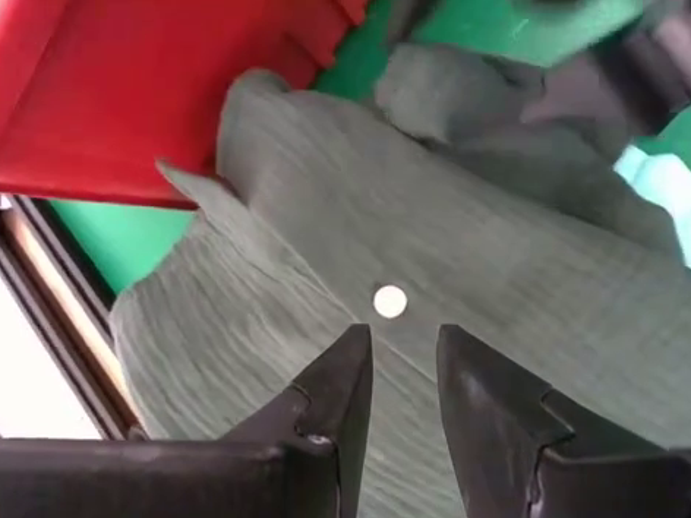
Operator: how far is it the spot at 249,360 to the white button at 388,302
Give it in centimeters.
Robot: 7.0
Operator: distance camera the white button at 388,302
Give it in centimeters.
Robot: 16.9
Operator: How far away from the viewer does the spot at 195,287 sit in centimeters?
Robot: 22.3
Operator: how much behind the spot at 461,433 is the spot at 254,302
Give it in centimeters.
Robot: 12.2
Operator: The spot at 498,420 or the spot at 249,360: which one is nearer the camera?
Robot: spot at 498,420
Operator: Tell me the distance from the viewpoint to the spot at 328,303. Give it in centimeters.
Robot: 18.2
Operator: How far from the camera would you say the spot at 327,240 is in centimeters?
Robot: 17.2
